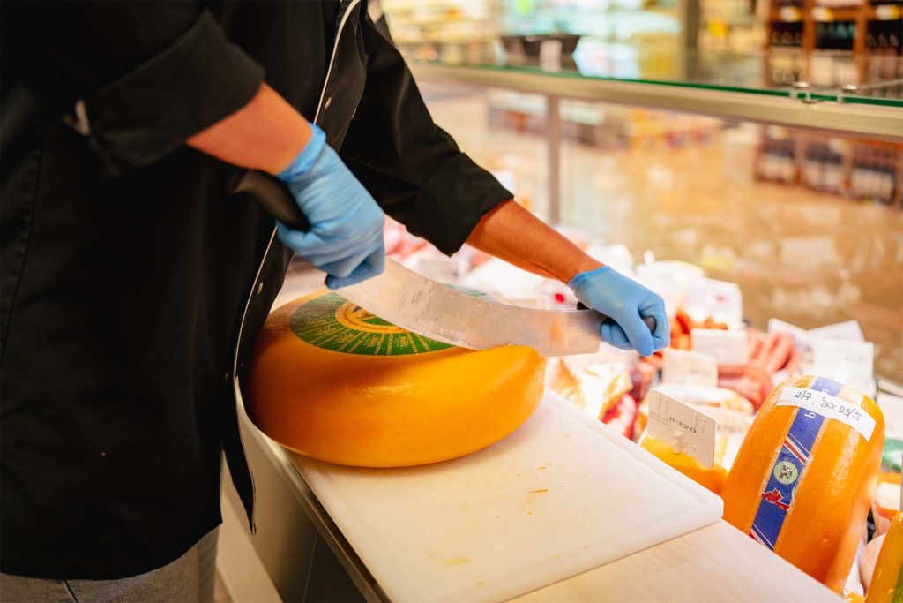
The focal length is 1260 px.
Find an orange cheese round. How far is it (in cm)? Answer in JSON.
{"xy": [381, 387], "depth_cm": 146.6}
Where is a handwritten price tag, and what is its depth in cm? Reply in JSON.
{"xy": [829, 409], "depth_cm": 150.1}
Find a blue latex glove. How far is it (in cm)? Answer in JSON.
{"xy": [334, 216], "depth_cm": 128.8}
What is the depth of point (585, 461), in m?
1.501
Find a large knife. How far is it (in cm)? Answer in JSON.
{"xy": [444, 300], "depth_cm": 145.5}
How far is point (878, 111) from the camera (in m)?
1.525
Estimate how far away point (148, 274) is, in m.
1.303
